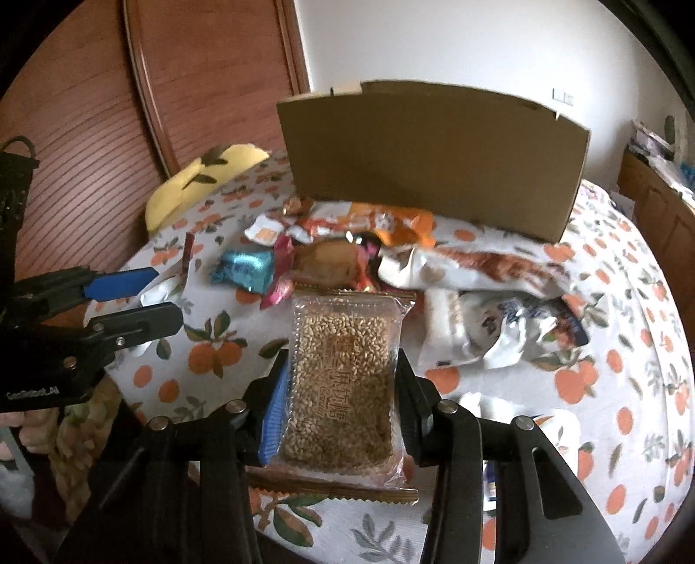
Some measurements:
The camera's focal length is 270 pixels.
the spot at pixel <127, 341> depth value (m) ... 0.095
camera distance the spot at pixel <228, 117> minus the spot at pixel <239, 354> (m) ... 0.562
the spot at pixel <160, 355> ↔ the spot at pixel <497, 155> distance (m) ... 0.318
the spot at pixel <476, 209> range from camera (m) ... 0.226
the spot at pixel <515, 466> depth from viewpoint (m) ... 0.049
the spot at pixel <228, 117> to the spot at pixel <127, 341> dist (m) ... 0.927
